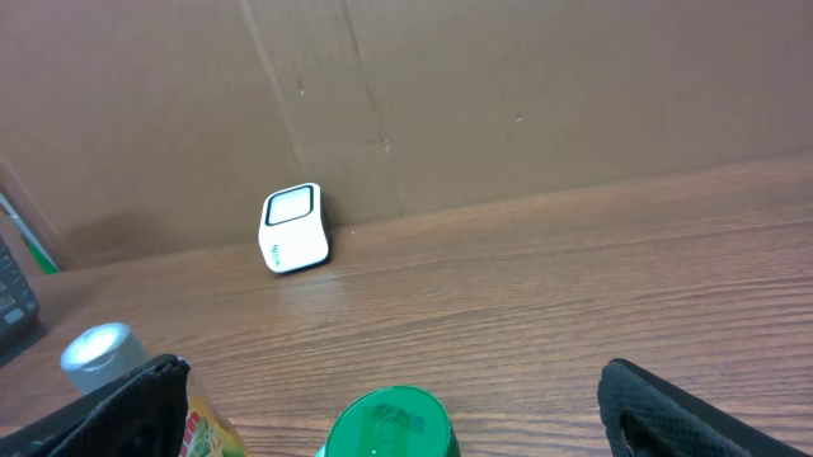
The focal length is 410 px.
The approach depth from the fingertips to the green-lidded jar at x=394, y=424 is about 7.7cm.
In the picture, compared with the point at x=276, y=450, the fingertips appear higher.
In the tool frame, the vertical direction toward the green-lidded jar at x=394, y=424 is down.
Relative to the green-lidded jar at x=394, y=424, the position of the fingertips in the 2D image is higher.
